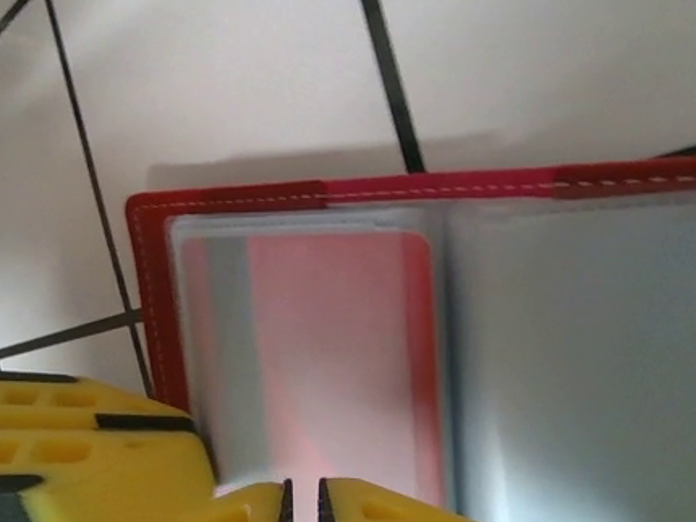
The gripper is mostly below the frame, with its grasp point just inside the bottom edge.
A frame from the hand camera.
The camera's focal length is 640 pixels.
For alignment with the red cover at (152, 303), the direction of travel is left.
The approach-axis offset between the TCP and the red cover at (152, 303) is 73 millimeters.
